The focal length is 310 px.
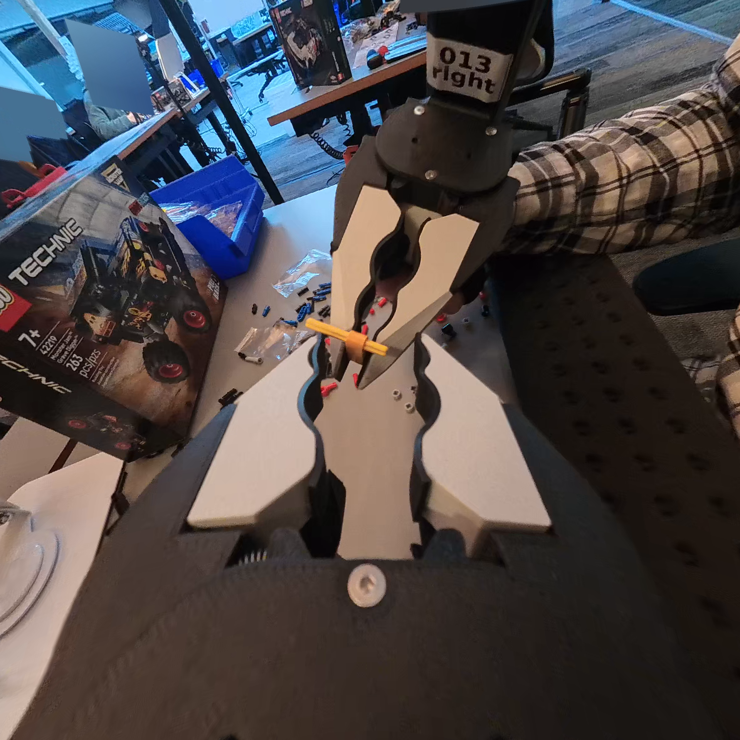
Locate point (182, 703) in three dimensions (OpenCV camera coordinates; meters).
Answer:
(-0.023, 0.041, 0.038)

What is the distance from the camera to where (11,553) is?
302mm

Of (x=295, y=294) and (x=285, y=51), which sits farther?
(x=285, y=51)

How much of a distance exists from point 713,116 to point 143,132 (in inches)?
111.21

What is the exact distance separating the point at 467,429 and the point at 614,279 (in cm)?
24.5

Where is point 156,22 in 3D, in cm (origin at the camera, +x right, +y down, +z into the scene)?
(-156.0, -253.3, 226.6)

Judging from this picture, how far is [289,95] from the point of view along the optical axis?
148.0 cm

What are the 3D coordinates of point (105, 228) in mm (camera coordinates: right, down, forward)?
(-255, -136, 299)

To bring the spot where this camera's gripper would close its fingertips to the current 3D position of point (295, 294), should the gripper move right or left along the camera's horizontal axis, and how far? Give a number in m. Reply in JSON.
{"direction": "left", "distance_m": 0.099}

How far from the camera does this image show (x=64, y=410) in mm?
254

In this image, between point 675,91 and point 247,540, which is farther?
point 675,91

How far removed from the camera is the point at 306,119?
1413 millimetres

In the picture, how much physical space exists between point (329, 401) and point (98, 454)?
281 millimetres

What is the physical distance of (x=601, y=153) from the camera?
0.223 meters

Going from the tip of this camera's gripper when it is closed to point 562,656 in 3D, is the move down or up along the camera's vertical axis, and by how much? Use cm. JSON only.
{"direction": "down", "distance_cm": 5.4}

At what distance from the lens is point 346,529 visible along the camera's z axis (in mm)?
221

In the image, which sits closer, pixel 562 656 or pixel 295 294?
pixel 562 656

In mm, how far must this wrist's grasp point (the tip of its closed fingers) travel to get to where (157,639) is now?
124

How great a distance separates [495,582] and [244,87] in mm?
6501

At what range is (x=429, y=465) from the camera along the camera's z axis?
0.240ft

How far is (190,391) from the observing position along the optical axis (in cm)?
33.9

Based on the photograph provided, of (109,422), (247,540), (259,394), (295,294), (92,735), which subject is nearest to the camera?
(92,735)

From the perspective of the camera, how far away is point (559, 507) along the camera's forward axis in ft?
0.212

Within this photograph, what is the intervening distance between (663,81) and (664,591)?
2.694 m

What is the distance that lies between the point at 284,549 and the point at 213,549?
1.3 cm

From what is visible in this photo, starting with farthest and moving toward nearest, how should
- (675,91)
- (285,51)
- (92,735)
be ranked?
(675,91) > (285,51) > (92,735)

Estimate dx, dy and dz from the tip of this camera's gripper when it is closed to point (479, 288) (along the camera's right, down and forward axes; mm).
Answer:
(67, -35, 39)
